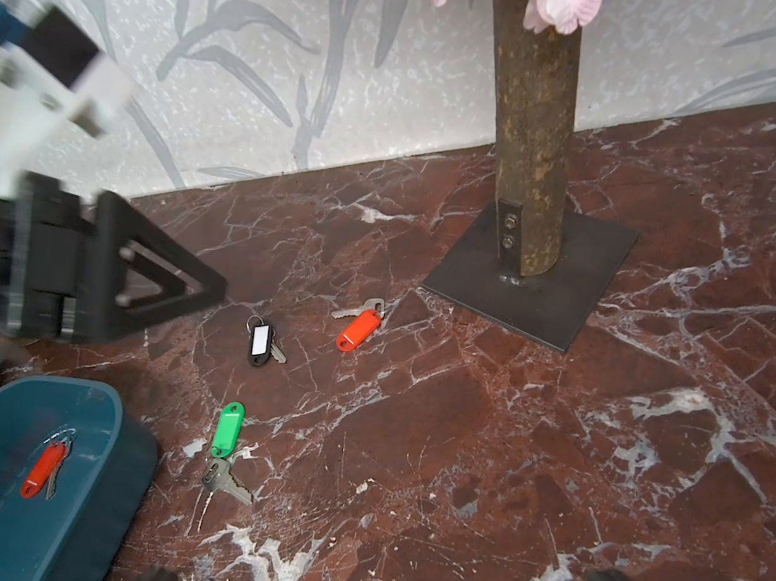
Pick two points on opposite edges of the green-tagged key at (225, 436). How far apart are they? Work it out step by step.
Physical span ≈ 4.7 cm
Endpoints: (220, 457), (235, 402)
Span in the image = √((235 − 220)² + (457 − 402)²) = 57 px
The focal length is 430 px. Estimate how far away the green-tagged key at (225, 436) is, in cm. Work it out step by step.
Depth = focal length × physical span ÷ span in the image = 430 × 4.7 ÷ 57 = 35.5 cm
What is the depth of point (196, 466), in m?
0.358
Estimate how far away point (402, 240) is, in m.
0.456
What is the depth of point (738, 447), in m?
0.277
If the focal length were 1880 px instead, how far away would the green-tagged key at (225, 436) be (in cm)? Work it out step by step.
Depth = focal length × physical span ÷ span in the image = 1880 × 4.7 ÷ 57 = 155.0 cm
